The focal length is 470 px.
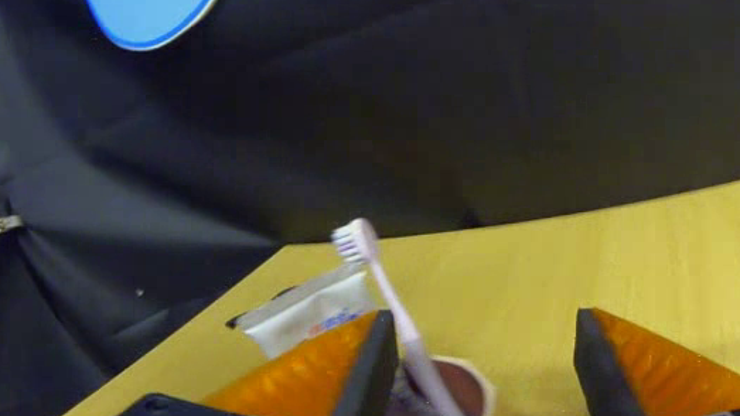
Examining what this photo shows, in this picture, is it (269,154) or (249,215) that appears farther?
(249,215)

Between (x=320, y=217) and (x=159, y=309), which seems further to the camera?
(x=159, y=309)

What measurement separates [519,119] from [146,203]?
0.507m

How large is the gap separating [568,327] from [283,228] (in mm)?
374

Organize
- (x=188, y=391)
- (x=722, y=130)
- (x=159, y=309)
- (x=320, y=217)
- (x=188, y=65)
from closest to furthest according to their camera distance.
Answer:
(x=722, y=130), (x=188, y=391), (x=188, y=65), (x=320, y=217), (x=159, y=309)

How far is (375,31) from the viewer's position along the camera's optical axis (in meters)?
0.333

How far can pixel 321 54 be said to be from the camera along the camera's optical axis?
1.200 ft

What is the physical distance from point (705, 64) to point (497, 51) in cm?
16.4

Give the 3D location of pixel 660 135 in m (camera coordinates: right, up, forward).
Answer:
(0.234, 0.059, 0.310)

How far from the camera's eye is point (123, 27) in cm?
40.8

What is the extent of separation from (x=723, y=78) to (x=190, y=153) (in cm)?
54.7

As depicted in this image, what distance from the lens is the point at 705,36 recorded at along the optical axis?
0.234 meters

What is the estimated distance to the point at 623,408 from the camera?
3.36 inches

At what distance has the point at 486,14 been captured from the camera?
0.290 m

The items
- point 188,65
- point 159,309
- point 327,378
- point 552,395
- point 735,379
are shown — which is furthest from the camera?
point 159,309

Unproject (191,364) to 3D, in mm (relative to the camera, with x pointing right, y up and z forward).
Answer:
(-175, -175, 390)

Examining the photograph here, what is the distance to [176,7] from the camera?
372 mm

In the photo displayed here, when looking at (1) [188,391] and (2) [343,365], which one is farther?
(1) [188,391]

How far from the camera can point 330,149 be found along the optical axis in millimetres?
452

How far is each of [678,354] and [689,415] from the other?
0.101ft

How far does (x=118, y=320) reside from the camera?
0.679m

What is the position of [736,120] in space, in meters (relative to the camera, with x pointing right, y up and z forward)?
(0.290, 0.065, 0.270)

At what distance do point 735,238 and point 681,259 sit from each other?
4.9 cm
